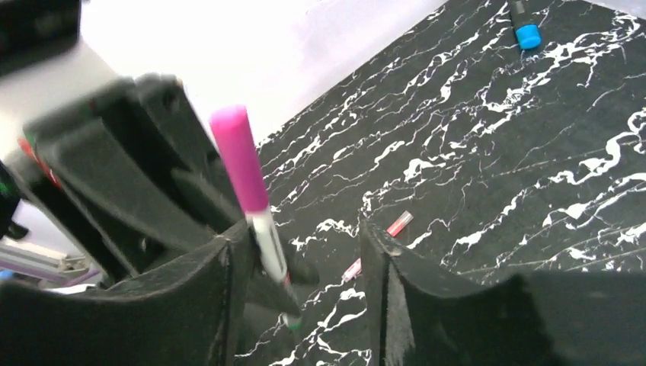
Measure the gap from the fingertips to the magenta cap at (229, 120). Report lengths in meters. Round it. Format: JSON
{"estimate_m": 0.07}
